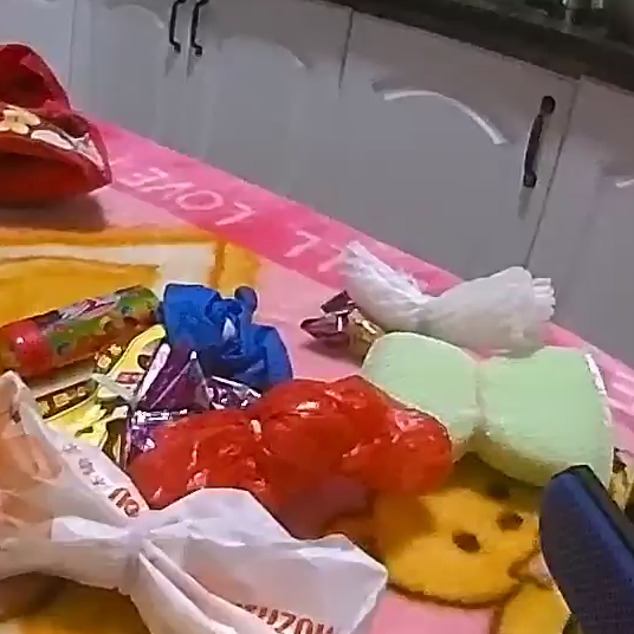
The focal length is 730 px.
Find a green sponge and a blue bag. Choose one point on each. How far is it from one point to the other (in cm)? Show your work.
Green sponge: at (495, 406), depth ~ 32.9 cm
Blue bag: at (222, 335), depth ~ 38.3 cm
Gap across the image ~ 13.4 cm
Depth gap = 38.3 - 32.9 = 5.4 cm
Distance = sqrt(gap across the image**2 + depth gap**2) = sqrt(13.4**2 + 5.4**2) = 14.4 cm
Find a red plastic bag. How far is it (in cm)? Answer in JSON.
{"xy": [293, 452], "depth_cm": 27.6}
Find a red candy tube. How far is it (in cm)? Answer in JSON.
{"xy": [75, 331], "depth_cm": 36.7}
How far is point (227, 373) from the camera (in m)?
0.380
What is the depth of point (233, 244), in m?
0.545
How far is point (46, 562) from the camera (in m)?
0.229
